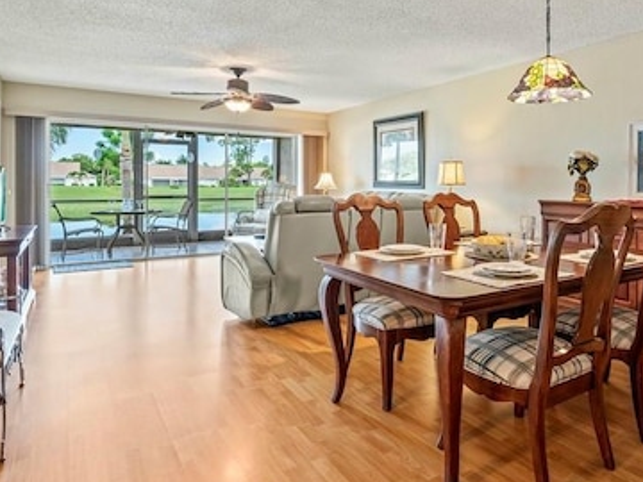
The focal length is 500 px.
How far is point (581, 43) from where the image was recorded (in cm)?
396

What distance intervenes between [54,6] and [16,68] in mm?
2577

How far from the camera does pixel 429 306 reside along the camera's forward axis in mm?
1816

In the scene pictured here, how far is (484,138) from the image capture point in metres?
5.20

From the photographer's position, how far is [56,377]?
3.14 meters

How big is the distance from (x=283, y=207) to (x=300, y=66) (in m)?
2.02

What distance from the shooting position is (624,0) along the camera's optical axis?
296 cm

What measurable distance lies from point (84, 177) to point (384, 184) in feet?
15.4

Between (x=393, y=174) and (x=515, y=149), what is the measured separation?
7.17 feet

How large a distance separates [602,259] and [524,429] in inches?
38.4

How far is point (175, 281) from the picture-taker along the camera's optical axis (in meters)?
5.99

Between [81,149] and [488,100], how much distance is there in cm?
627

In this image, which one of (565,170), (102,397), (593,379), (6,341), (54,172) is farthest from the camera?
(54,172)

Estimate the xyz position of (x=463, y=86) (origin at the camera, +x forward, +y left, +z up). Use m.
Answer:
(5.45, -1.63, 1.77)

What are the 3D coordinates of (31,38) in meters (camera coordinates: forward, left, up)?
(4.49, 2.44, 1.75)

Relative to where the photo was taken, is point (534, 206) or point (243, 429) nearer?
point (243, 429)

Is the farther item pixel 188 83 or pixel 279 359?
pixel 188 83

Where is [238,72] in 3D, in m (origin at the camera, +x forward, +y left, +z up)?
(5.27, 0.84, 1.78)

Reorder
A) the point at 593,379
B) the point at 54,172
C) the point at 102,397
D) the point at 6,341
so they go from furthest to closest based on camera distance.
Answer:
the point at 54,172
the point at 102,397
the point at 6,341
the point at 593,379

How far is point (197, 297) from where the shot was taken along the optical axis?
514 cm

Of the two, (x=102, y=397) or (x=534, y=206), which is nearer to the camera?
(x=102, y=397)

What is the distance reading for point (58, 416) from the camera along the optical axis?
8.64ft

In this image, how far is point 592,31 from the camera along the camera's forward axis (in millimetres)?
3612
